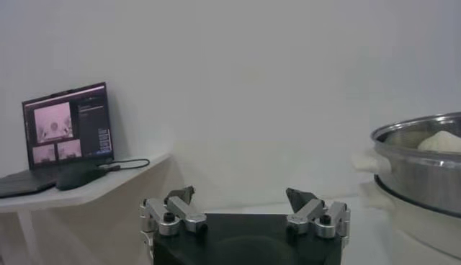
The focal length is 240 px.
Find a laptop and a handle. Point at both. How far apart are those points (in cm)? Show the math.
Laptop: pixel (66, 116), depth ≈ 80.6 cm
Handle: pixel (370, 162), depth ≈ 34.9 cm
Offset in the image plane ≈ 77.9 cm
Depth offset = 80.6 - 34.9 = 45.7 cm
Total distance = √(offset in the image plane² + depth offset²) = √(77.9² + 45.7²) = 90.3 cm
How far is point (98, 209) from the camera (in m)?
0.85
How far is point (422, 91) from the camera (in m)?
0.60
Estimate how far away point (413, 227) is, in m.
0.32
